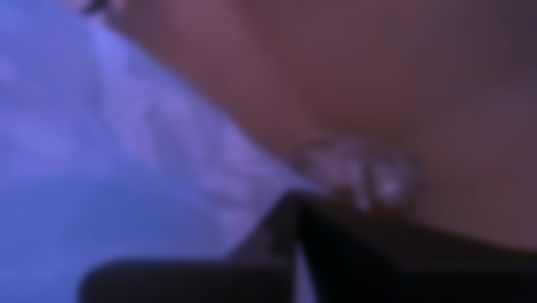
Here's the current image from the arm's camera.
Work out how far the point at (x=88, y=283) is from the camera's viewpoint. 0.036 metres
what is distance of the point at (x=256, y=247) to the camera 0.059 metres
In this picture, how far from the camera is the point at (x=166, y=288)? 0.035 metres
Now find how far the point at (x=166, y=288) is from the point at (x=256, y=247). 0.026 metres
